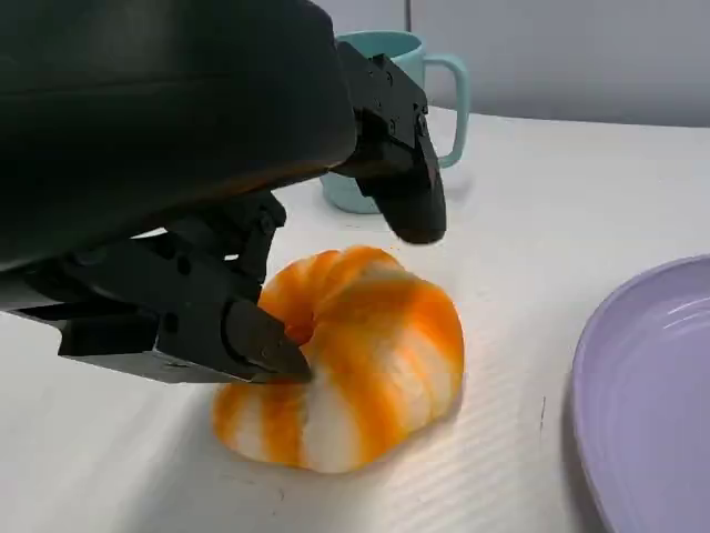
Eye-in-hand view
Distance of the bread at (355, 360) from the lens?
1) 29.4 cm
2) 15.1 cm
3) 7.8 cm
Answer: 2
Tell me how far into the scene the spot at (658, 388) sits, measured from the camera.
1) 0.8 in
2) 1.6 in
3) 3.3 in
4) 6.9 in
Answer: 4
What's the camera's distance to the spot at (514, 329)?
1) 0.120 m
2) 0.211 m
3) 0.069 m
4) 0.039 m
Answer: 2
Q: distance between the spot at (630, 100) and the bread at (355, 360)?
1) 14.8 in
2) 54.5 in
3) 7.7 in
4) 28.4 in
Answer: 1
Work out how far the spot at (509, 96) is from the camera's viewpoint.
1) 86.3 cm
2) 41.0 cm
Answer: 2
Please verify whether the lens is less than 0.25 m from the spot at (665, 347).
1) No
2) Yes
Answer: 2
